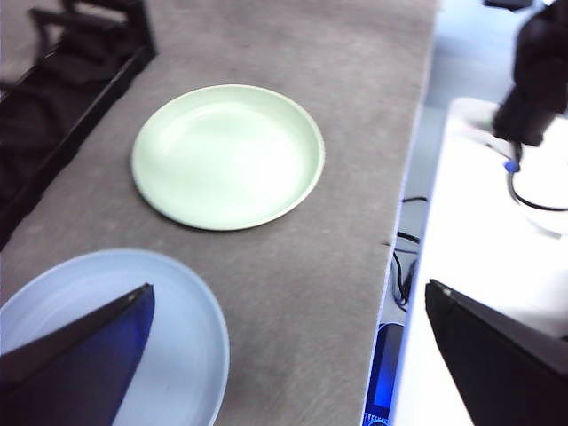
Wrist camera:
If you stood in front of the camera looking at it, would the blue plate near (182, 346) be on your left?
no
Would the blue plate near (182, 346) be cut away before the middle if you cropped the photo bit by bit from its left side?
yes
